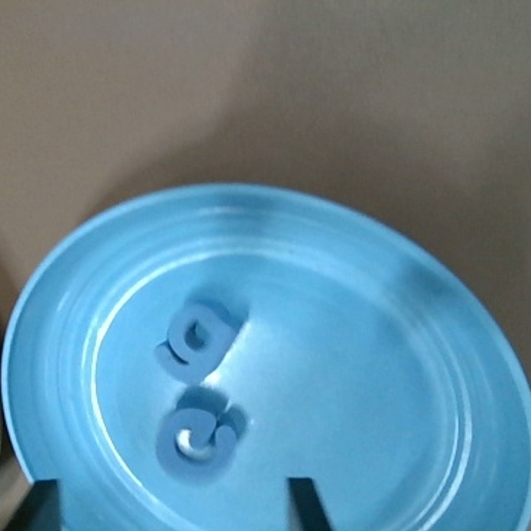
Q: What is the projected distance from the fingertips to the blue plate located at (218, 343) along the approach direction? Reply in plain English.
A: For the fingertips to be even with the blue plate located at (218, 343), the arm must advance 5.0 centimetres.
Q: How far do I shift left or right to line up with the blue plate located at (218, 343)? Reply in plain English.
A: Seen from the wrist camera, the blue plate located at (218, 343) is offset from the fingertips by 1.4 centimetres right.
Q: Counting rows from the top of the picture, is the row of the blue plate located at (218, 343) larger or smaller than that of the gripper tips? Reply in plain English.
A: The row number is smaller for the blue plate located at (218, 343).
